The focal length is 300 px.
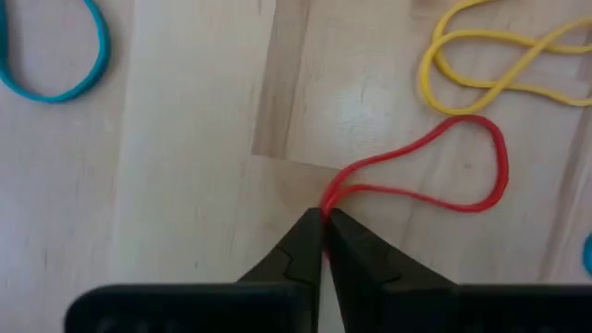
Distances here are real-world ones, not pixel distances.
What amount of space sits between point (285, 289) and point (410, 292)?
0.073ft

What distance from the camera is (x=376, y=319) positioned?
0.193 ft

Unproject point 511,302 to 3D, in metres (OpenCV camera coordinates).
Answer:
(0.025, 0.016, 0.035)

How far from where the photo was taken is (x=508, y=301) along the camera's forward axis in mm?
35

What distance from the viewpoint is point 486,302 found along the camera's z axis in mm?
35

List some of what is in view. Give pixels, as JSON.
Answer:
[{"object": "blue band", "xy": [56, 66]}, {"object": "yellow band", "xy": [500, 56]}, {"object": "red rubber band", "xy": [435, 185]}]

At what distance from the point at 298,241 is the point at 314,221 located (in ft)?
0.051

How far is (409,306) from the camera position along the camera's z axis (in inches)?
1.79

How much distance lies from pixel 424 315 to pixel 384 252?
0.100ft

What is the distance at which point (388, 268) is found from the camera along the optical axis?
0.064 meters

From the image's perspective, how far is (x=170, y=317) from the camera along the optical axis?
35 millimetres

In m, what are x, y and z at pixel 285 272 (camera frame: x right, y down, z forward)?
(-0.003, 0.021, 0.061)

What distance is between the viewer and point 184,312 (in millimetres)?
35

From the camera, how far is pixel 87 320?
3.5 cm

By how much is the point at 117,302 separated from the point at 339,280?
6.3 cm
